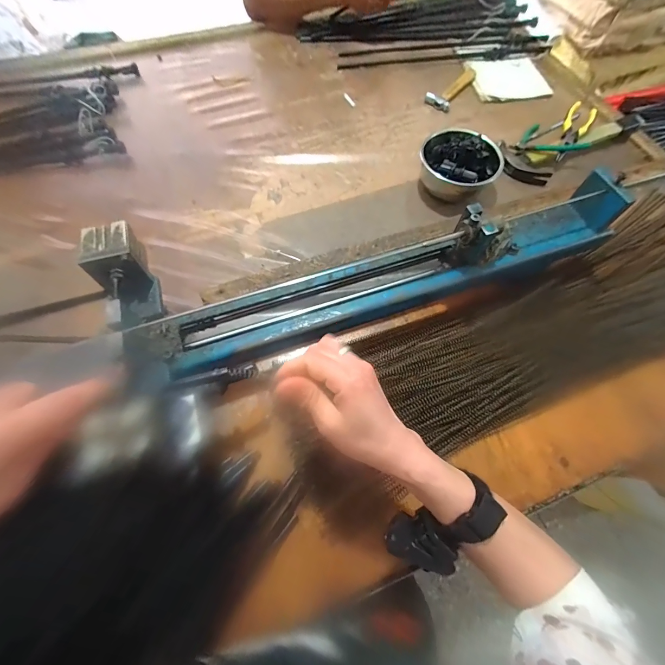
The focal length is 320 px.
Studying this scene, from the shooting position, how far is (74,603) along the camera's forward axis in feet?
0.903

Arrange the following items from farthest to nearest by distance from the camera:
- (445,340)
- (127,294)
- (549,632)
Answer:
1. (445,340)
2. (127,294)
3. (549,632)

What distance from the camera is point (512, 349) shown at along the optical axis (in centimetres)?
47.1

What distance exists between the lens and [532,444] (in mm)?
429

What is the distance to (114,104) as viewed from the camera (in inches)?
26.23

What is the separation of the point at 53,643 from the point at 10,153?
0.862 m

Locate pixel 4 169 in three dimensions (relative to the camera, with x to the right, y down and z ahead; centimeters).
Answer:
(-69.2, -34.3, 67.3)

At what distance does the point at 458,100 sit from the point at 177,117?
65.6 cm

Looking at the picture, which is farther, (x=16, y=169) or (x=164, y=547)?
(x=16, y=169)

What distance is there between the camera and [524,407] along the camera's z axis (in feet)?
1.458

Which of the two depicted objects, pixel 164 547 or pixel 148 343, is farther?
pixel 148 343

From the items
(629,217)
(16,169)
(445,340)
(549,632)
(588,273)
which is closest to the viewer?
(549,632)

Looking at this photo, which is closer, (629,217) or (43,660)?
(43,660)

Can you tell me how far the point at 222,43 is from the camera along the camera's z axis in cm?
73.7

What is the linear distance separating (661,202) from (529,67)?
0.461 metres

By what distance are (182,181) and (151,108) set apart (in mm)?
151

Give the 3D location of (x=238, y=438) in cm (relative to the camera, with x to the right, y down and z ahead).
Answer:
(-11.7, 13.2, 39.6)

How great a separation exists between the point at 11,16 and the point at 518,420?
2262mm

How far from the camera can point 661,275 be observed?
54.0 cm

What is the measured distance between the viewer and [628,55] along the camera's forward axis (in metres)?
1.313

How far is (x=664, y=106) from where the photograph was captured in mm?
1333

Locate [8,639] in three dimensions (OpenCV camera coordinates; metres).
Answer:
(-0.244, 0.232, 0.241)

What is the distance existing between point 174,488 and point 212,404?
0.312ft
